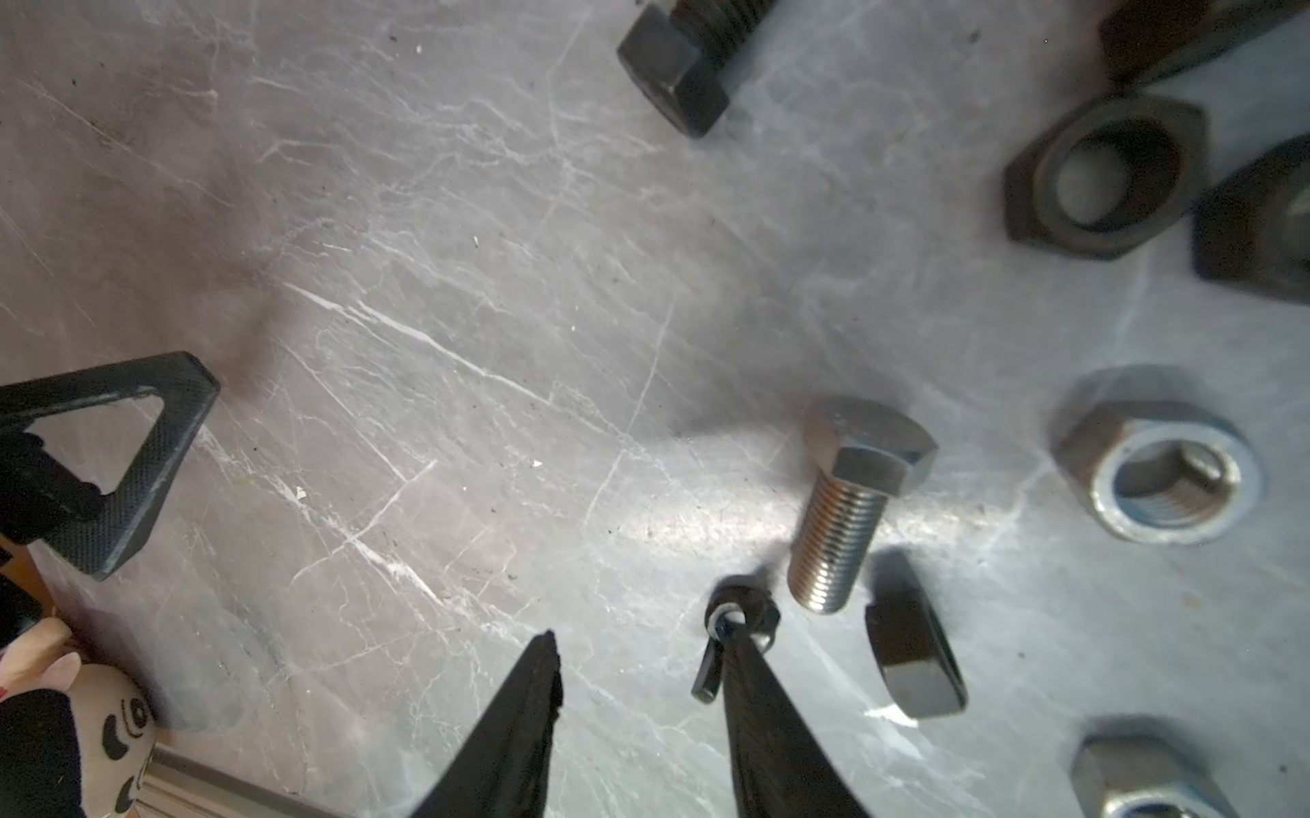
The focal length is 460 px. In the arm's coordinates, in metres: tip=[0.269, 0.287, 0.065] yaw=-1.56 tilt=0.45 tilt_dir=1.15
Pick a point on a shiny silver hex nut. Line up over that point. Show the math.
Shiny silver hex nut: pixel (1162, 474)
Going straight down, the gripper lands at: (703, 530)
Gap right in the picture ≈ 0.093 m
Gap up in the picture ≈ 0.036 m
Picture right, in the arm's axes = (cos(yaw), sin(yaw)) = (cos(-1.56), sin(-1.56)) = (0.011, -1.000)
Picture up, in the arm's axes = (-sin(yaw), cos(yaw)) = (1.000, 0.011)
Move = gap right * picture right + gap up * picture up = 0.093 * (0.011, -1.000) + 0.036 * (1.000, 0.011) = (0.037, -0.093) m
Goal = tip + move = (0.269, 0.287) + (0.037, -0.093) = (0.306, 0.194) m
Distance to move = sqrt(0.037^2 + (-0.093)^2) = 0.100 m
Already lined up (within 0.02 m)? 0.100 >= 0.02, so no
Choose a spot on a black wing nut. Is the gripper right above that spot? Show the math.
Black wing nut: pixel (741, 614)
Going straight down, the gripper lands at: (703, 530)
Gap right in the picture ≈ 0.013 m
Gap up in the picture ≈ -0.020 m
Picture right, in the arm's axes = (cos(yaw), sin(yaw)) = (cos(-1.56), sin(-1.56)) = (0.011, -1.000)
Picture up, in the arm's axes = (-sin(yaw), cos(yaw)) = (1.000, 0.011)
Move = gap right * picture right + gap up * picture up = 0.013 * (0.011, -1.000) + (-0.020) * (1.000, 0.011) = (-0.020, -0.013) m
Goal = tip + move = (0.269, 0.287) + (-0.020, -0.013) = (0.249, 0.274) m
Distance to move = sqrt((-0.020)^2 + (-0.013)^2) = 0.024 m
Lined up (within 0.02 m)? 0.024 >= 0.02, so no
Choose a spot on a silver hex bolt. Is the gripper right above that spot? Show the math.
Silver hex bolt: pixel (843, 510)
Going straight down, the gripper lands at: (703, 530)
Gap right in the picture ≈ 0.036 m
Gap up in the picture ≈ 0.023 m
Picture right, in the arm's axes = (cos(yaw), sin(yaw)) = (cos(-1.56), sin(-1.56)) = (0.011, -1.000)
Picture up, in the arm's axes = (-sin(yaw), cos(yaw)) = (1.000, 0.011)
Move = gap right * picture right + gap up * picture up = 0.036 * (0.011, -1.000) + 0.023 * (1.000, 0.011) = (0.023, -0.036) m
Goal = tip + move = (0.269, 0.287) + (0.023, -0.036) = (0.292, 0.251) m
Distance to move = sqrt(0.023^2 + (-0.036)^2) = 0.043 m
Lined up (within 0.02 m)? 0.043 >= 0.02, so no
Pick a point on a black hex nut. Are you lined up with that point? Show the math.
Black hex nut: pixel (915, 648)
Going straight down, the gripper lands at: (703, 530)
Gap right in the picture ≈ 0.054 m
Gap up in the picture ≈ -0.005 m
Picture right, in the arm's axes = (cos(yaw), sin(yaw)) = (cos(-1.56), sin(-1.56)) = (0.011, -1.000)
Picture up, in the arm's axes = (-sin(yaw), cos(yaw)) = (1.000, 0.011)
Move = gap right * picture right + gap up * picture up = 0.054 * (0.011, -1.000) + (-0.005) * (1.000, 0.011) = (-0.004, -0.054) m
Goal = tip + move = (0.269, 0.287) + (-0.004, -0.054) = (0.265, 0.233) m
Distance to move = sqrt((-0.004)^2 + (-0.054)^2) = 0.054 m
Lined up (within 0.02 m)? 0.054 >= 0.02, so no
